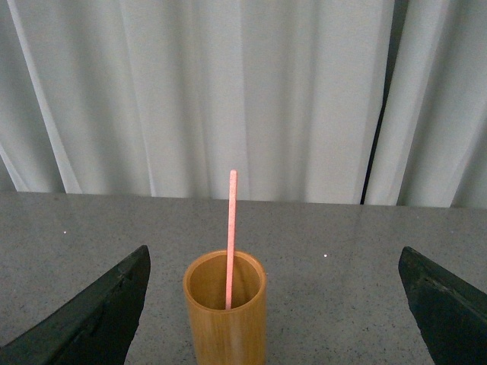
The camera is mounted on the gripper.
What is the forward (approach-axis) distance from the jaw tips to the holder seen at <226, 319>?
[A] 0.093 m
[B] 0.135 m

A

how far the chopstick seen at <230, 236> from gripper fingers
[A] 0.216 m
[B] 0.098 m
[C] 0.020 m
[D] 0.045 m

A

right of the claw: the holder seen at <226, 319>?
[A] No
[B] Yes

A

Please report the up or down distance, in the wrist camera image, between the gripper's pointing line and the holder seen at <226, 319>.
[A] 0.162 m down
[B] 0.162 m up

A

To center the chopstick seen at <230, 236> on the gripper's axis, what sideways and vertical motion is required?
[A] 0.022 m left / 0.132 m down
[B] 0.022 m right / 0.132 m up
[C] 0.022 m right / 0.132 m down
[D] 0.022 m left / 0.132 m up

A

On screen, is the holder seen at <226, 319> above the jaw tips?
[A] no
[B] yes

A

